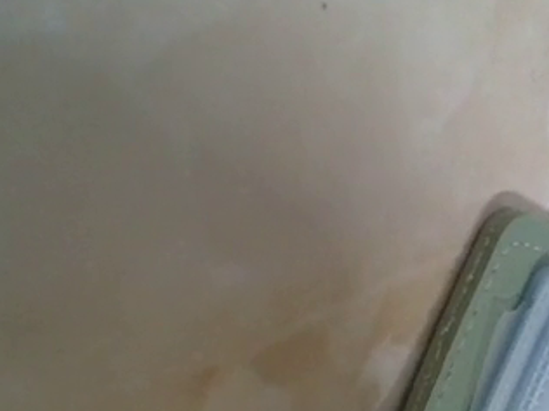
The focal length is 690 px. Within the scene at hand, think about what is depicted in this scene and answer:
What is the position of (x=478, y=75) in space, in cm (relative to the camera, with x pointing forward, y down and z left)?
(7.9, -1.5, -2.4)

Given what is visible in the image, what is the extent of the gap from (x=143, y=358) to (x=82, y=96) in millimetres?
25

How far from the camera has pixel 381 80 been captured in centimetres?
7.2

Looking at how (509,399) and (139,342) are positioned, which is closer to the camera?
(139,342)

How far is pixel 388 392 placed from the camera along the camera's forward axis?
86mm

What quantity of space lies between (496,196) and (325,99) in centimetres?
3.1

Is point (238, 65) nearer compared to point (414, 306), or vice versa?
point (238, 65)

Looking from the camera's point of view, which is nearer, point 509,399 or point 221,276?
point 221,276

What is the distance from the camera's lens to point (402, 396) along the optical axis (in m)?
0.09

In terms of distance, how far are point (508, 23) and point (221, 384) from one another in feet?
0.17

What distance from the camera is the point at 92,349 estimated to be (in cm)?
6.3

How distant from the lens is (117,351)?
0.211 ft

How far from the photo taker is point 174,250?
2.54 inches

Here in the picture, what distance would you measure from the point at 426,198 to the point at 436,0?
2.2cm

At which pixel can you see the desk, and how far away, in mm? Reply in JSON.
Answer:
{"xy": [127, 214], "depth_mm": 61}

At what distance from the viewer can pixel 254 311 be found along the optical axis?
7.1 cm

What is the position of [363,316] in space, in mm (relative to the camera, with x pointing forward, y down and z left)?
(80, 13, -11)

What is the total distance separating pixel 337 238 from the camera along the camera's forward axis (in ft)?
0.24
